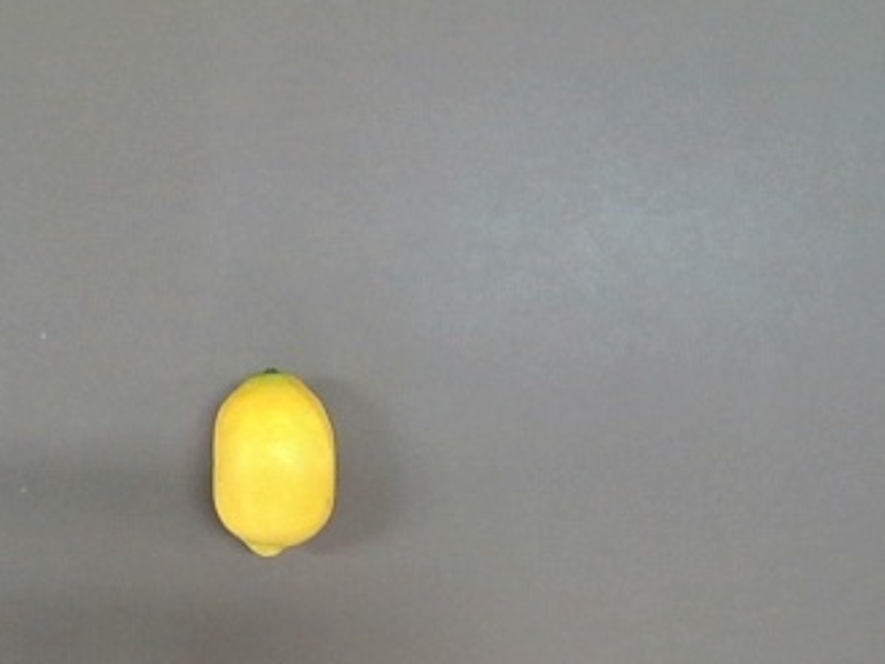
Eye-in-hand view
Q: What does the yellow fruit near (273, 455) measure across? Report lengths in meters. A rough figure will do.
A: Around 0.06 m across.
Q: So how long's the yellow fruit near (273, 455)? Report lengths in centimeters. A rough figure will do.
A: I'd say 9 cm.
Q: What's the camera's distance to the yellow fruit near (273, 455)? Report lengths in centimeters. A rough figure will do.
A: The camera is 49 cm from the yellow fruit near (273, 455).
